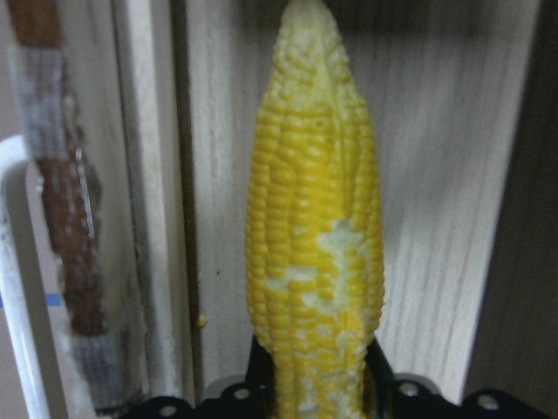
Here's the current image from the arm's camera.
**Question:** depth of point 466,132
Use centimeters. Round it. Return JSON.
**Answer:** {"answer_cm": 16}

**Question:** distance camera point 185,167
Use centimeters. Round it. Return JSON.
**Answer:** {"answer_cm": 15}

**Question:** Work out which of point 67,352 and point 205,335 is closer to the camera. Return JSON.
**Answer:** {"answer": "point 67,352"}

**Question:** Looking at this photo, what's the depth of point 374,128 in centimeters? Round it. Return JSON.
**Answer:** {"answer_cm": 16}

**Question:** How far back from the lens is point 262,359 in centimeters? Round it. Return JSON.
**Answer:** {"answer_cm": 13}

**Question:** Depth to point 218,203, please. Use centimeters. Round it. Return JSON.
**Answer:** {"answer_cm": 16}

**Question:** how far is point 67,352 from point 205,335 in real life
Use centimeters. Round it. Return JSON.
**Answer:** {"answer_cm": 9}

